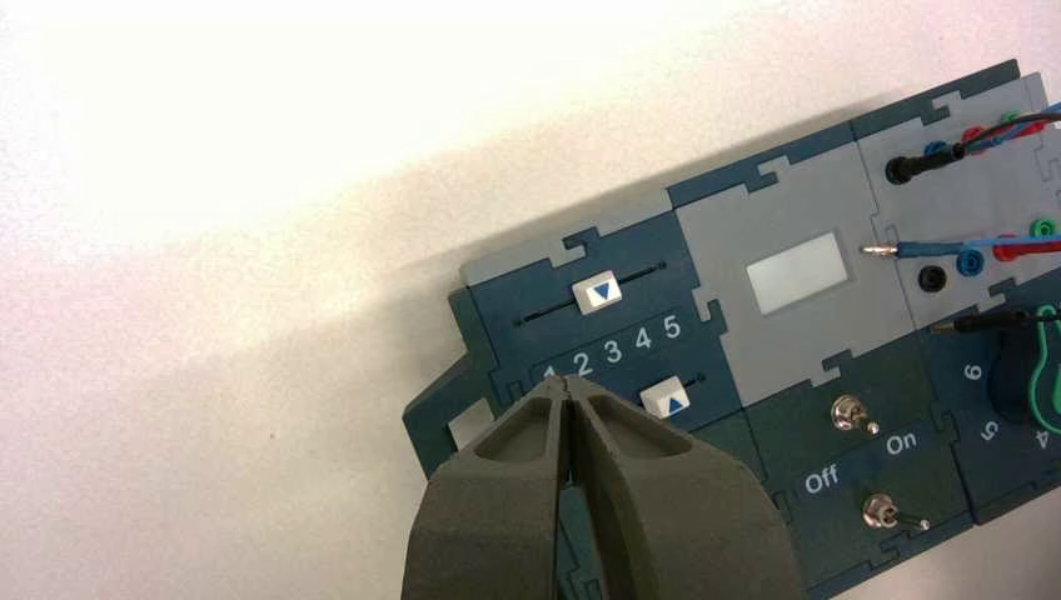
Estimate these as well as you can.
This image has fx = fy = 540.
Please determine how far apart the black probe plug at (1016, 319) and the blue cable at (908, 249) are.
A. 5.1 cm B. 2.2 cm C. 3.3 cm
A
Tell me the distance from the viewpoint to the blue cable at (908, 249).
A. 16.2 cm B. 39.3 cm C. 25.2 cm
C
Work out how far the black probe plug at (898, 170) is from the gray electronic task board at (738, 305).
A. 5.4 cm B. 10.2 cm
B
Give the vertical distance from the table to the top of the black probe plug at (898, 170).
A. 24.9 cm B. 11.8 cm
B
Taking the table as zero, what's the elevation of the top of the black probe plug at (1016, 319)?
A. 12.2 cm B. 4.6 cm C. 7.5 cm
A
